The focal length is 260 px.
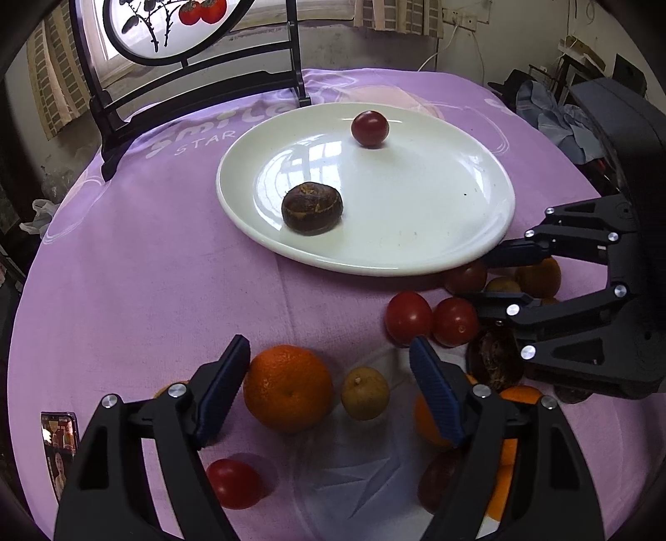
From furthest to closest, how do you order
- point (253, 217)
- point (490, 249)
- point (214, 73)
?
1. point (214, 73)
2. point (253, 217)
3. point (490, 249)

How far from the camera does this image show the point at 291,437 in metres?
0.117

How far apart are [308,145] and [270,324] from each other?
0.193 meters

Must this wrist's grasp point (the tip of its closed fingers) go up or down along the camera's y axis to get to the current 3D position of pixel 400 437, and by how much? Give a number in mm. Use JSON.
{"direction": "down", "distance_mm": 54}

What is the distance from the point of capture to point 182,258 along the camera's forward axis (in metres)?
0.180

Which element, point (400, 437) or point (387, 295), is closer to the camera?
point (400, 437)

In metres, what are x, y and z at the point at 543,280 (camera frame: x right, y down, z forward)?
(0.150, 0.005, 0.132)

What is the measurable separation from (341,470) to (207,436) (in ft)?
0.274

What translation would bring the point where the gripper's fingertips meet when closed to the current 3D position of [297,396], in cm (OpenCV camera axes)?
(-1.3, 1.9, -2.7)

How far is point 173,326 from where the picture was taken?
15.1cm

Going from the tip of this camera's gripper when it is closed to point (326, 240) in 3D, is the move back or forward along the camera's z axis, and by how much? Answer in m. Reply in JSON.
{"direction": "forward", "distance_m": 0.044}

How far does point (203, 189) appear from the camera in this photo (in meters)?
0.222

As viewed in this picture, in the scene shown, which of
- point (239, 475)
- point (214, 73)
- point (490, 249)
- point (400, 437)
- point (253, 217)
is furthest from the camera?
point (214, 73)

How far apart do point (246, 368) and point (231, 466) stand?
0.054 meters

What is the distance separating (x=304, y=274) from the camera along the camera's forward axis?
169mm

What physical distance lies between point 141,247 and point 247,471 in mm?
203

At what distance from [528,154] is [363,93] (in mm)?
268

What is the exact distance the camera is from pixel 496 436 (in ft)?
0.161

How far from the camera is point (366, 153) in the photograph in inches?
9.42

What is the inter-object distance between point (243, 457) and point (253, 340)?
7.2 cm

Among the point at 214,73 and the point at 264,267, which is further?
the point at 214,73

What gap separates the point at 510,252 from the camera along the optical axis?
137 mm

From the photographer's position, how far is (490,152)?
0.197m

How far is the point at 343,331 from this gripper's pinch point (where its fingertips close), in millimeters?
20

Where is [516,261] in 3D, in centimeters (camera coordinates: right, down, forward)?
(12.6, -0.8, 13.8)

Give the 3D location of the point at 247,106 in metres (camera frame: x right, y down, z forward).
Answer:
(-0.130, -0.268, 0.331)
